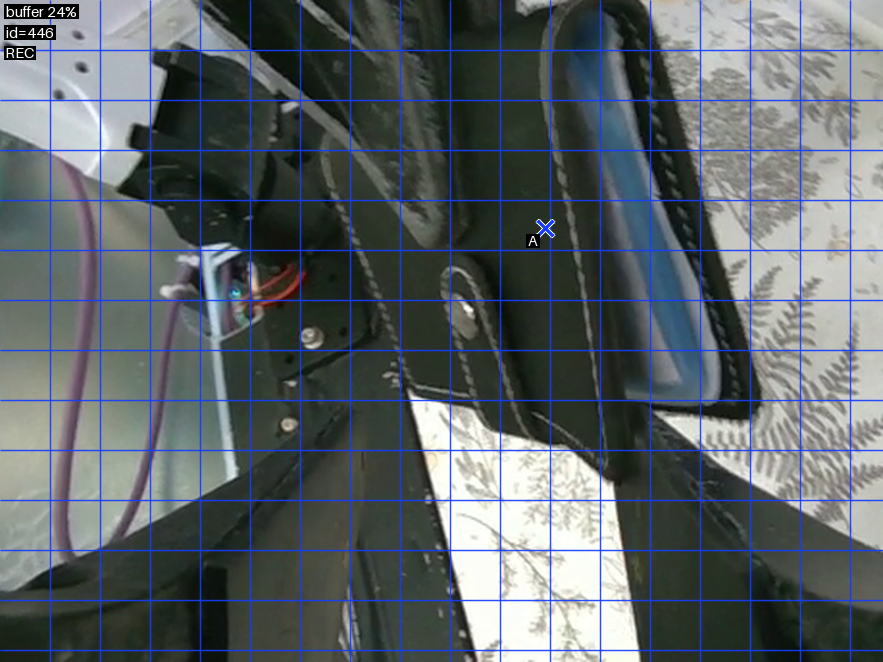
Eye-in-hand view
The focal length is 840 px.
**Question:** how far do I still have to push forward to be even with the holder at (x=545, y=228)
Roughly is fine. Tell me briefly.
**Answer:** I'd say 2 cm.

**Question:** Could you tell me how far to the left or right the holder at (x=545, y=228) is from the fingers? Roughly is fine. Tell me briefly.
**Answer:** Looks like 1 cm right.

